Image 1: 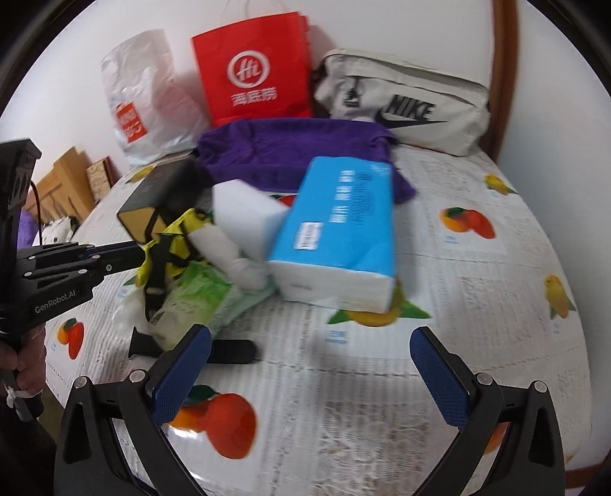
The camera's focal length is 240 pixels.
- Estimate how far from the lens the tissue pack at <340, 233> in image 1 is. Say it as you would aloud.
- seventeen centimetres
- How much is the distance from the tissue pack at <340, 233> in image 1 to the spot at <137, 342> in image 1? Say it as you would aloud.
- twenty-one centimetres
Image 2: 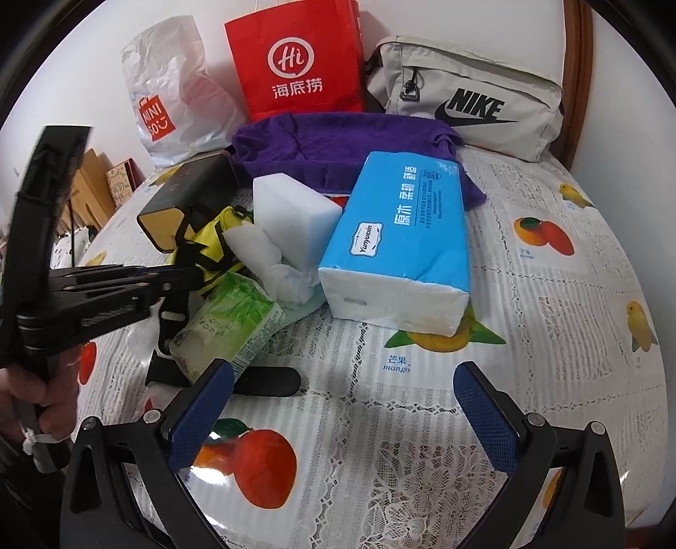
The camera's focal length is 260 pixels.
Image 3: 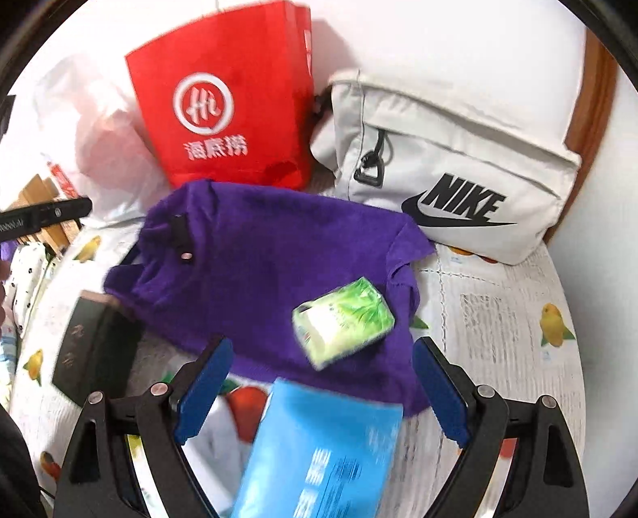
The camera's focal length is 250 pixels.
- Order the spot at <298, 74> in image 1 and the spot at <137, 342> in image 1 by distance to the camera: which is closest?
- the spot at <137, 342> in image 1
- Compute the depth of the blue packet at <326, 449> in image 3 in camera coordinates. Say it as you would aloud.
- eleven centimetres
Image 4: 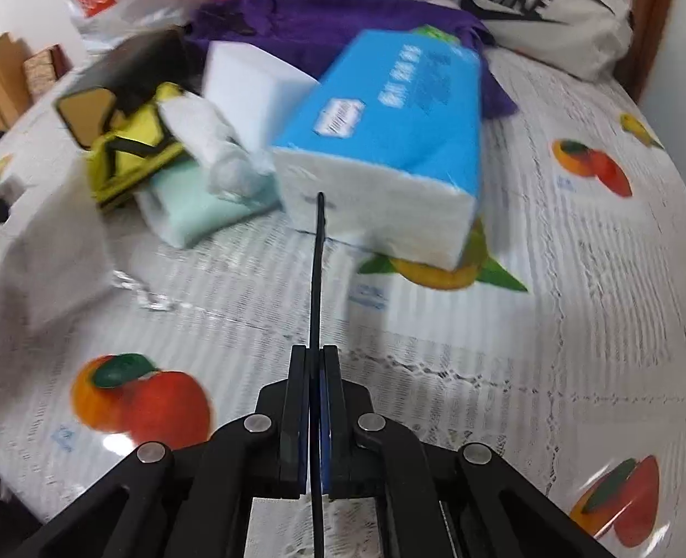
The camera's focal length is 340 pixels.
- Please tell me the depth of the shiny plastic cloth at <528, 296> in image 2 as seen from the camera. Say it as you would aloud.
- eighteen centimetres
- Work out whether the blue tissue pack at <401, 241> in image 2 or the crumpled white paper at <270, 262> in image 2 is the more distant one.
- the crumpled white paper
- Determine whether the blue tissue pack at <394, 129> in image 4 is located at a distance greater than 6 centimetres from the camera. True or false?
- true
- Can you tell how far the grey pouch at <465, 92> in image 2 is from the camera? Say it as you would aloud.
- twenty-nine centimetres
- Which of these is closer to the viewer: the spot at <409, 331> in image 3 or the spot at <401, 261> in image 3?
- the spot at <409, 331> in image 3
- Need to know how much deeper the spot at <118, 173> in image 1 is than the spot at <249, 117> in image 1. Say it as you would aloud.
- twenty-one centimetres
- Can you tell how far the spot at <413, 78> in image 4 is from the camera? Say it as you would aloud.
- fifteen centimetres
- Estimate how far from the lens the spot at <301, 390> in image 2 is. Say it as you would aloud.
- sixteen centimetres
